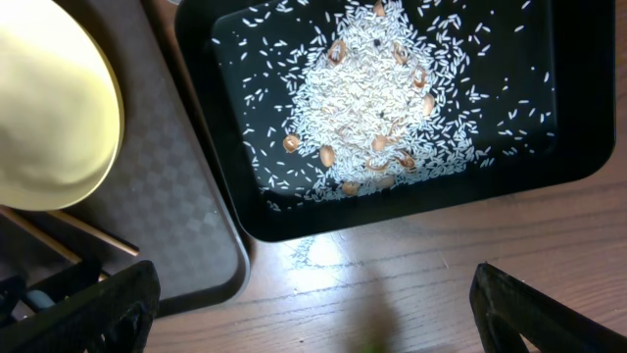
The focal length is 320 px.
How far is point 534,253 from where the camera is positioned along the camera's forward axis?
0.285m

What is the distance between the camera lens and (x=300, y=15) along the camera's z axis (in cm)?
23.7

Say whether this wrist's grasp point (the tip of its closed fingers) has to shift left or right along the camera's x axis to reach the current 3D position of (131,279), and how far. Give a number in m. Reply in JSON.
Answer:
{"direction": "left", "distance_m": 0.046}

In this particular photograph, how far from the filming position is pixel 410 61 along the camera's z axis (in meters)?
0.239

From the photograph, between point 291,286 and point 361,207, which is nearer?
point 361,207

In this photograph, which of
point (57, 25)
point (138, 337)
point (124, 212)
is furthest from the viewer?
point (124, 212)

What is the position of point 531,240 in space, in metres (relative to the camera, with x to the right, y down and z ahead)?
(0.198, 0.059, 0.281)

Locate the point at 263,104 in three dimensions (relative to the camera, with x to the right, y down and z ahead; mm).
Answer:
(-39, -57, 259)

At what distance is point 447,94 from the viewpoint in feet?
0.806

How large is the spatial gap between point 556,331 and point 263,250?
10.20 inches

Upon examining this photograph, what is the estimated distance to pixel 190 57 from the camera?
22.6cm

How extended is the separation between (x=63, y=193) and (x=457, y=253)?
1.208 ft

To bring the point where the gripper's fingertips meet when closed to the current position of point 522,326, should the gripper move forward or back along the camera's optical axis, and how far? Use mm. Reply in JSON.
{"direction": "back", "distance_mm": 20}

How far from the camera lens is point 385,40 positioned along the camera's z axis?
0.237 meters

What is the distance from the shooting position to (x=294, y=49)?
0.244 meters

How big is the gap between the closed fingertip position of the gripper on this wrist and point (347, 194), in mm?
184

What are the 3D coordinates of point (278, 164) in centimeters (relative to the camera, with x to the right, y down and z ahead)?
(-2.7, -0.9, 27.2)

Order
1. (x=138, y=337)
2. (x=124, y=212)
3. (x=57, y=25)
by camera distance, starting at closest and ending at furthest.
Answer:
(x=138, y=337) < (x=57, y=25) < (x=124, y=212)

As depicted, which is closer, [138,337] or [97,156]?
[138,337]

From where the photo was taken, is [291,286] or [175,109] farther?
[291,286]

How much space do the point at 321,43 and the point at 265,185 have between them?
4.94 inches

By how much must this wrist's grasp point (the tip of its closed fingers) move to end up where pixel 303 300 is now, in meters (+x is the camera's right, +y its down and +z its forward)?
(-0.007, 0.090, 0.222)

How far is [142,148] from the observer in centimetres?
27.7

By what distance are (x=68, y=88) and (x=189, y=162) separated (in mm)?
117

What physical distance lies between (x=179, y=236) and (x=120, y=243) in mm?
61

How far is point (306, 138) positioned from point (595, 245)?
10.73 inches

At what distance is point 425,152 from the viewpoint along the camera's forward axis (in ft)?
0.853
